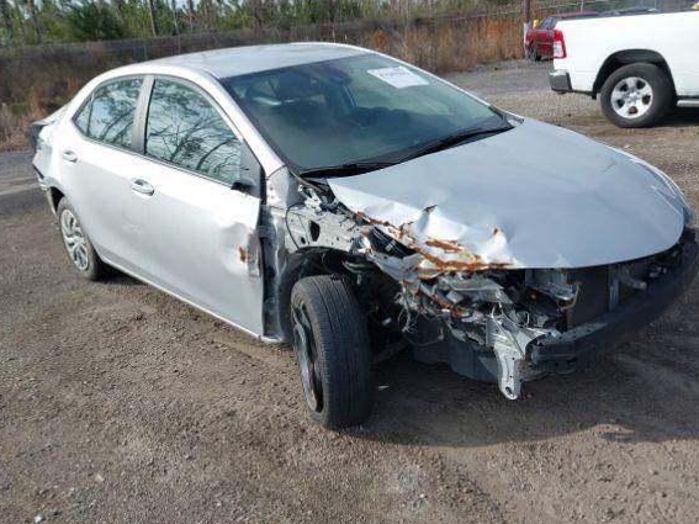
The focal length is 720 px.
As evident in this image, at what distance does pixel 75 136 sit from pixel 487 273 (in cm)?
351

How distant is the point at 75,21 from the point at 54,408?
17.9 m

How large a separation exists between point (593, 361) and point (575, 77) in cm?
702

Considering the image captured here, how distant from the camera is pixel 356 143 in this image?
380 centimetres

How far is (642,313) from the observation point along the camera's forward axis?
308 cm

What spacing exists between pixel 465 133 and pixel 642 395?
1628 mm

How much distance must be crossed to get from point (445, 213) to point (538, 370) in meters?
0.73

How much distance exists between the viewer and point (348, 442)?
3326mm

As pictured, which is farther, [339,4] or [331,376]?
[339,4]

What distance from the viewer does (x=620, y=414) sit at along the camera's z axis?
10.9 ft

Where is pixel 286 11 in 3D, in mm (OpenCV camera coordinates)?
(-2084, -8292, 23947)

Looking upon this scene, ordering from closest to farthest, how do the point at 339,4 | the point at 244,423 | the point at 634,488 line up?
the point at 634,488 < the point at 244,423 < the point at 339,4

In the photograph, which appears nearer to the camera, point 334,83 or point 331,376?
point 331,376

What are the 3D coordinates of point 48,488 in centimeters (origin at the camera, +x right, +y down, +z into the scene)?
(-134, 101, 321)

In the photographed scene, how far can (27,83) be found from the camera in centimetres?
1633

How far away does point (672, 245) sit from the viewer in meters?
3.08

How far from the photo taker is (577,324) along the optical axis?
2933 millimetres

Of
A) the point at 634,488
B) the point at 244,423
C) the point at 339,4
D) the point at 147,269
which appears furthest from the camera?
the point at 339,4

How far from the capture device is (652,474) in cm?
294

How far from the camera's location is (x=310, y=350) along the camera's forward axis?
132 inches

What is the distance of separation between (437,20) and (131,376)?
69.5 feet

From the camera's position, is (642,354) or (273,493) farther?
(642,354)

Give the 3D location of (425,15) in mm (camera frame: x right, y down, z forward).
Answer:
(2764, -8920, 26222)
